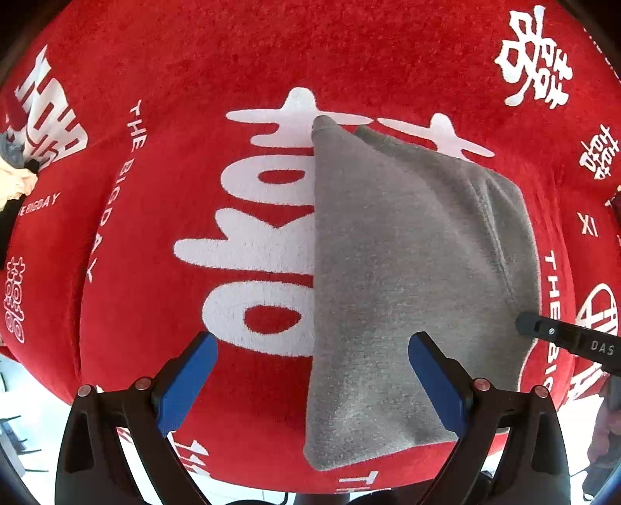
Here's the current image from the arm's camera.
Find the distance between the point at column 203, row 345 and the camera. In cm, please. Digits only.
9.7
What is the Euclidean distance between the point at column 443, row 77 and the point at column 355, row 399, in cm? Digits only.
37.2
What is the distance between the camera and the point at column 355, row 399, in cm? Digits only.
15.2
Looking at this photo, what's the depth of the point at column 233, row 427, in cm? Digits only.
17.4
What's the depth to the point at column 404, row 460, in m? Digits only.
0.164
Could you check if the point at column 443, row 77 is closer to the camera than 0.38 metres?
yes
